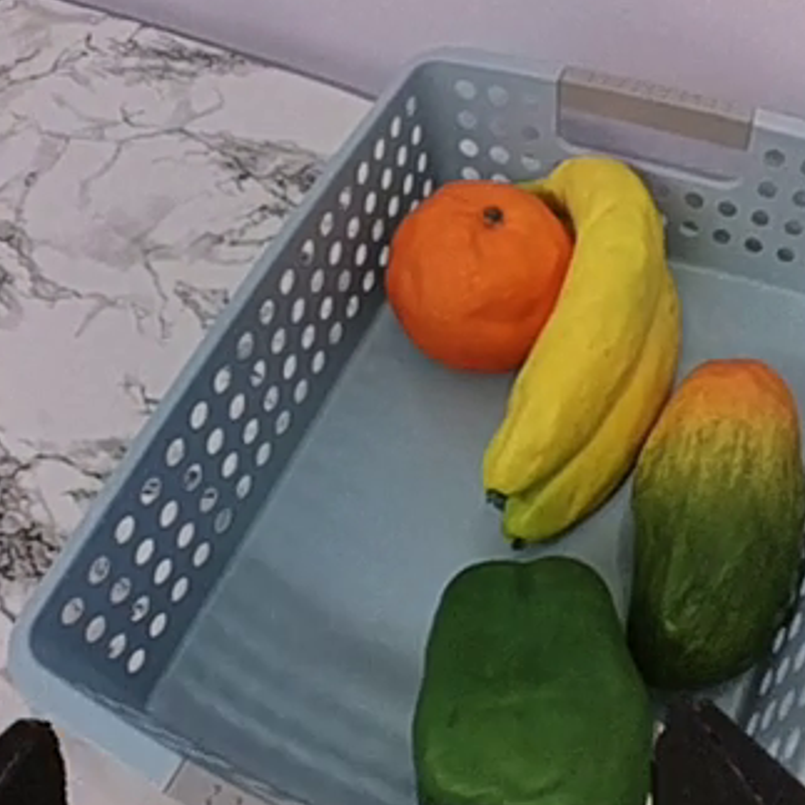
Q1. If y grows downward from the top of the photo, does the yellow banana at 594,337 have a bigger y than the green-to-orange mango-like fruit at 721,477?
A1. no

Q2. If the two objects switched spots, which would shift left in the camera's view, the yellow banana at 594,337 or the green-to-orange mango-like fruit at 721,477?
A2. the green-to-orange mango-like fruit

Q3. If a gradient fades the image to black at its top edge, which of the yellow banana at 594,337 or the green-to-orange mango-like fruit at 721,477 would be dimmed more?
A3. the yellow banana

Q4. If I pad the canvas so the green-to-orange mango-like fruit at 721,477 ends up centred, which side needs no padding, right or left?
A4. left

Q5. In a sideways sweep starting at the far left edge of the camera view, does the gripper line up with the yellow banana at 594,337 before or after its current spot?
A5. after

